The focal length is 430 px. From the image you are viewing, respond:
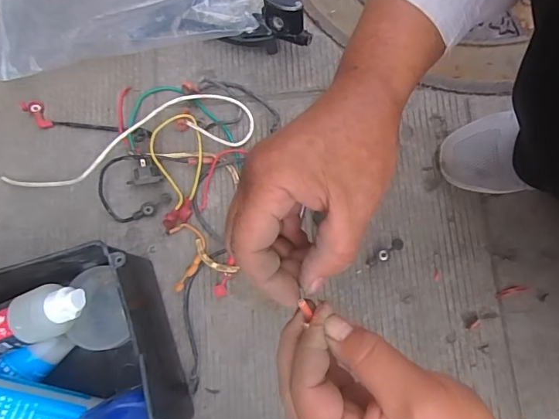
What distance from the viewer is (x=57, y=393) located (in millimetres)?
446

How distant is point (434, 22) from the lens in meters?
0.237

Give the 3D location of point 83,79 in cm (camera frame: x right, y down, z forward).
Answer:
(-25.7, -17.2, 57.9)

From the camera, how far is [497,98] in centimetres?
54.6

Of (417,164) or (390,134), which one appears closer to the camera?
(390,134)

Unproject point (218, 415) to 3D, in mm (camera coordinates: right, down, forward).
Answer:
(-67, 228, 485)

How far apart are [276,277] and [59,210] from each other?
0.417 m

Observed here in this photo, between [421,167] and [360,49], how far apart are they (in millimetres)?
323

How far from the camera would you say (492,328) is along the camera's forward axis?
0.486 metres

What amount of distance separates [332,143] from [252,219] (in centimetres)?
5.5

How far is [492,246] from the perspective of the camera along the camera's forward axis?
0.504m

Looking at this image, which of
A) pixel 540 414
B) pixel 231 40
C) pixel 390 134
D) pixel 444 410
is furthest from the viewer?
pixel 231 40

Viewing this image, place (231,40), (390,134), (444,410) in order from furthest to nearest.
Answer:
(231,40), (390,134), (444,410)

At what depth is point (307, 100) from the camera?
557 mm

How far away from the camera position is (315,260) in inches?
8.84

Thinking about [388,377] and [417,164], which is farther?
[417,164]

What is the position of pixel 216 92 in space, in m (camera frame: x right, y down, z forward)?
(-0.080, -0.150, 0.556)

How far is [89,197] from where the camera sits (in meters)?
0.544

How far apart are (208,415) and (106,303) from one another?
16.7cm

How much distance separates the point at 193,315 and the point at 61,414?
6.14 inches

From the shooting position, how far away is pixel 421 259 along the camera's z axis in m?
0.505

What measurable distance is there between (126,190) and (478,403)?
459 millimetres

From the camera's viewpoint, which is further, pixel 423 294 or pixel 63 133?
pixel 63 133
